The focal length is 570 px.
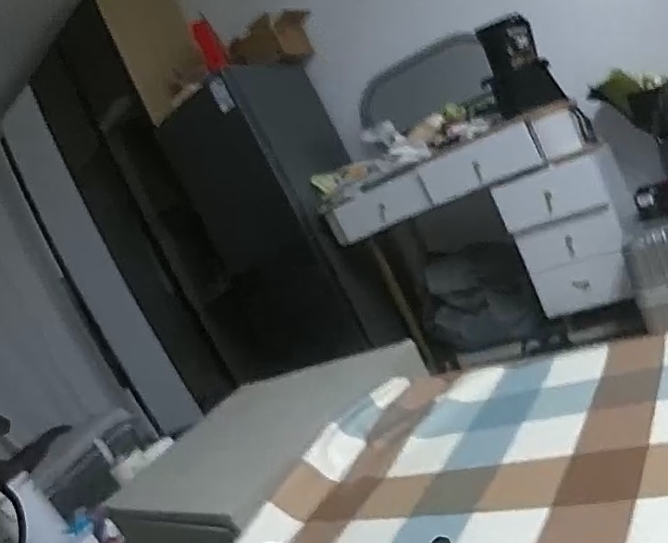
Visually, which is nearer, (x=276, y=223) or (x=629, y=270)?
(x=629, y=270)

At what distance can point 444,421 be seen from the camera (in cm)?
56.4

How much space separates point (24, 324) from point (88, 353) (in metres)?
0.458

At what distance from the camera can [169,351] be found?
9.775ft

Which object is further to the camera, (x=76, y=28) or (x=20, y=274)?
(x=20, y=274)

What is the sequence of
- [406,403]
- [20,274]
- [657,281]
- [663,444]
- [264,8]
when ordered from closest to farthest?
[663,444]
[406,403]
[657,281]
[264,8]
[20,274]

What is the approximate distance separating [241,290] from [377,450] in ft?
6.287

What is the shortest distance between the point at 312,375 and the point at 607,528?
589mm

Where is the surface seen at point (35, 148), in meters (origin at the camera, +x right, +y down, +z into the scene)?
(-1.723, -0.826, 2.973)

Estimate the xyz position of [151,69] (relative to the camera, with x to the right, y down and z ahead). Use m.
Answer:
(-0.857, -0.983, 2.475)

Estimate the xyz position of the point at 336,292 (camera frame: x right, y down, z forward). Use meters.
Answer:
(0.009, 0.080, 2.145)

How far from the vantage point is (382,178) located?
1936 mm

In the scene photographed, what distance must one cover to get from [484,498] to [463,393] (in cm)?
22.1

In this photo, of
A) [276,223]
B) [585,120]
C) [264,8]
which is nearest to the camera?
[585,120]

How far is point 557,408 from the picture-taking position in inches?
18.71

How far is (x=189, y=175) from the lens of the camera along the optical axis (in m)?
2.348

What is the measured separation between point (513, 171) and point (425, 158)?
1.000 ft

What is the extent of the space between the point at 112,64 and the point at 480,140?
1.793 metres

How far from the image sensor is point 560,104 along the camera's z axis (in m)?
1.585

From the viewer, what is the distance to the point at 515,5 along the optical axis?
1.891 m

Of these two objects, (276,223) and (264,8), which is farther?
(264,8)

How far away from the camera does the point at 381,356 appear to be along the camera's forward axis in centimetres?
74.9

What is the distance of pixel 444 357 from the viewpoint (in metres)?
2.095
